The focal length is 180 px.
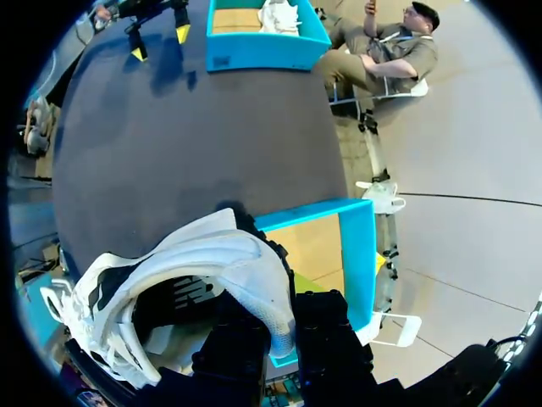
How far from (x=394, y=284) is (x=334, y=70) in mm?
2225

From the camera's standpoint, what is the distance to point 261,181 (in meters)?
0.416

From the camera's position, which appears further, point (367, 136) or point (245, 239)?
point (367, 136)

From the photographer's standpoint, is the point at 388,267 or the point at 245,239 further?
the point at 388,267

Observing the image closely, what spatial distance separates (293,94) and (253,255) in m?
0.475

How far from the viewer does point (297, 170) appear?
0.443 meters

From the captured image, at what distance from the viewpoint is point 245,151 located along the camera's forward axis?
39.7cm

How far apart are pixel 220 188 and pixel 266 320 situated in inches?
14.10

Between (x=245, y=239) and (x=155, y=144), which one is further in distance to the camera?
(x=155, y=144)

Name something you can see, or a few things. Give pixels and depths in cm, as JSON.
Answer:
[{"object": "padded heel collar", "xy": [255, 281], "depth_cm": 7.9}, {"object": "box wall", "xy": [356, 246], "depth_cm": 43.0}]

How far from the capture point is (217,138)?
14.69 inches

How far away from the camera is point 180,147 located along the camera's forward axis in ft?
1.139

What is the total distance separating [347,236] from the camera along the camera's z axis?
0.459 meters

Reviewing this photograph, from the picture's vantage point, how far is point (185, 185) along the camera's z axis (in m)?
0.360

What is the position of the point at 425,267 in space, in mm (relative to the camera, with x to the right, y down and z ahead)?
(1346, 558, 1221)

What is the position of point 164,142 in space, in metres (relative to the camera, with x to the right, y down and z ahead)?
(-0.279, -0.157, 0.332)

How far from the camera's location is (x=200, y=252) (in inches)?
3.42

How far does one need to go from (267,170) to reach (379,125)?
1.443 metres
